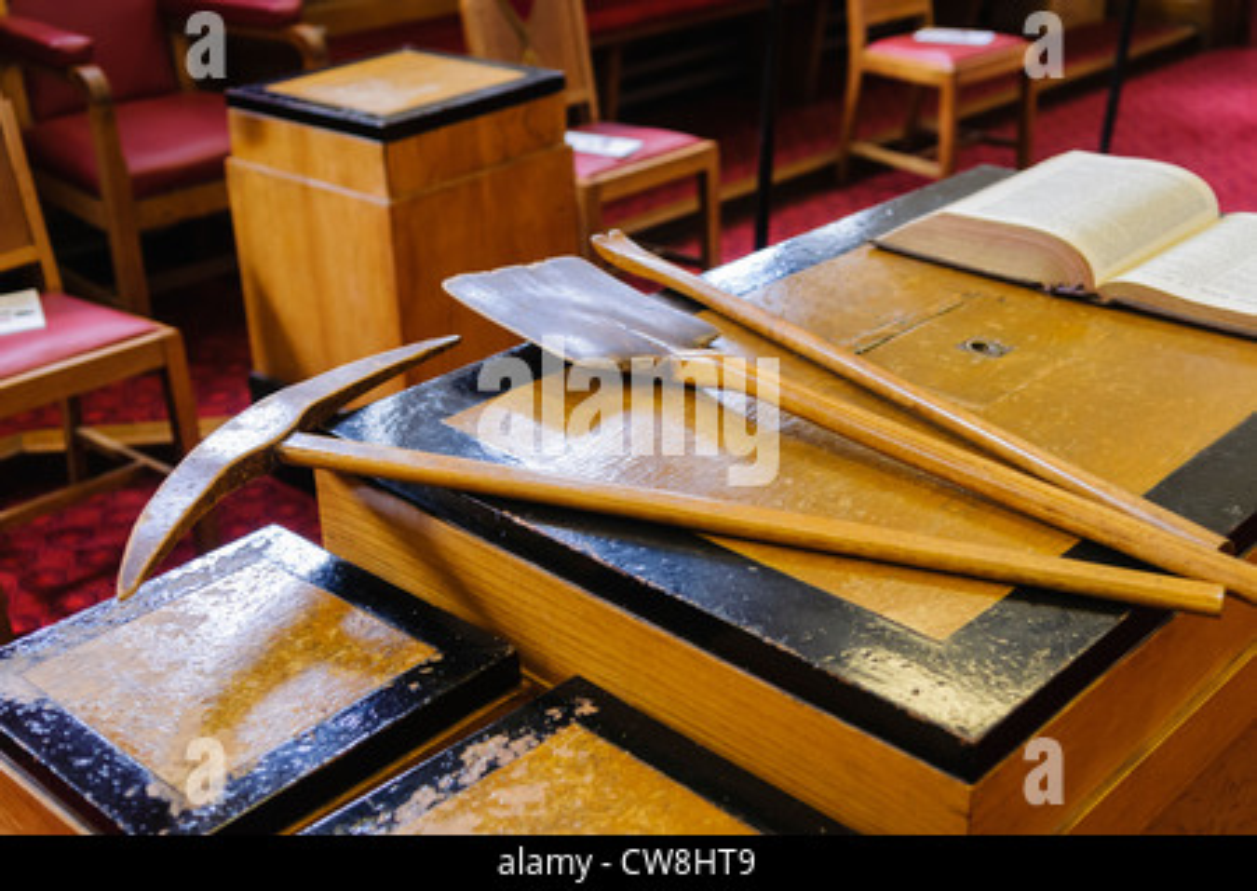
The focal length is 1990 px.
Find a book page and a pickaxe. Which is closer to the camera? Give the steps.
Book page: pixel (1101, 205), depth ≈ 179.0 cm
Pickaxe: pixel (705, 515), depth ≈ 132.7 cm
Comparison: 132.7 < 179.0
Answer: pickaxe
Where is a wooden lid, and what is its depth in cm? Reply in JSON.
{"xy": [398, 93], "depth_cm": 235.7}
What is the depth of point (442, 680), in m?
1.338
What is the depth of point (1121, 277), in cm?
170.8
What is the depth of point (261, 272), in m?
2.481
